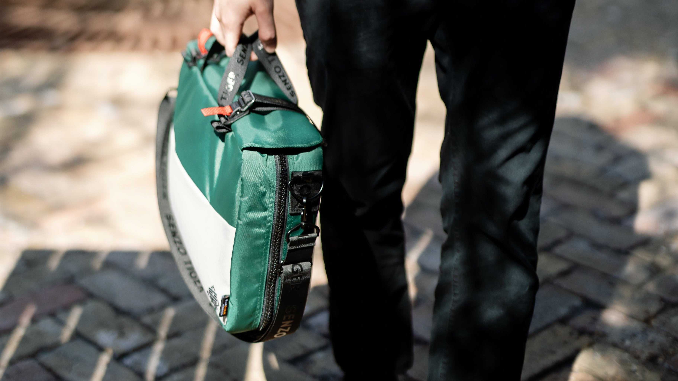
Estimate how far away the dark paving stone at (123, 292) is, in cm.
215.6
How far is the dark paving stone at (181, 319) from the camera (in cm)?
202.5
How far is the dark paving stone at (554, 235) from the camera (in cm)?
248.8
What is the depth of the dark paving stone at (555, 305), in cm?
209.0
